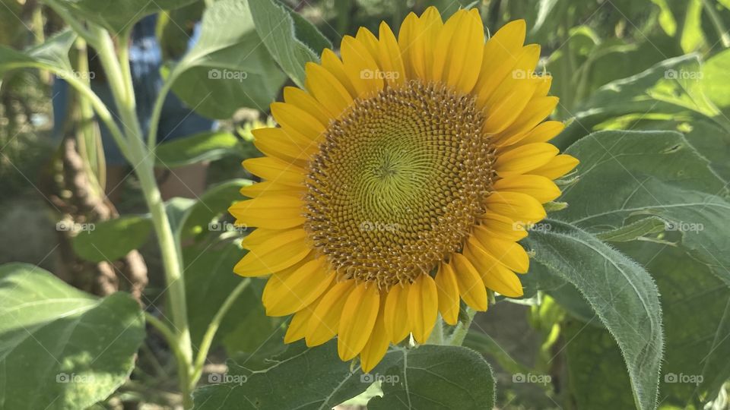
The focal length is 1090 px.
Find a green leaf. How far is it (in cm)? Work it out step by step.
Pixel: (645, 96)
Edges: (558, 136), (701, 78)
Span in pixels = √((701 - 558)² + (136 - 78)²) = 154 px
True span ≈ 8.0 cm
Distance = focal length × true span / span in pixels = 1090 × 8.0 / 154 = 56.6 cm
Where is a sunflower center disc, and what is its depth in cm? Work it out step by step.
Pixel: (398, 183)
Edges: (337, 271), (460, 95)
Span in pixels = √((460 - 337)² + (271 - 95)²) = 215 px
True span ≈ 9.6 cm
Distance = focal length × true span / span in pixels = 1090 × 9.6 / 215 = 48.7 cm
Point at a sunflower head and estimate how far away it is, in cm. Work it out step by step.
Pixel: (400, 184)
Edges: (287, 342), (522, 23)
Span in pixels = √((522 - 287)² + (342 - 23)²) = 396 px
True span ≈ 17.6 cm
Distance = focal length × true span / span in pixels = 1090 × 17.6 / 396 = 48.4 cm
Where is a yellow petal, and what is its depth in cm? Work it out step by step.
Pixel: (499, 58)
Edges: (478, 102), (518, 20)
Span in pixels = √((518 - 478)² + (102 - 20)²) = 91 px
True span ≈ 4.0 cm
Distance = focal length × true span / span in pixels = 1090 × 4.0 / 91 = 47.9 cm
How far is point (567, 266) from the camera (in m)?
0.442
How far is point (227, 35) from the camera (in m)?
0.623
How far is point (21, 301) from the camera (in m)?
0.572
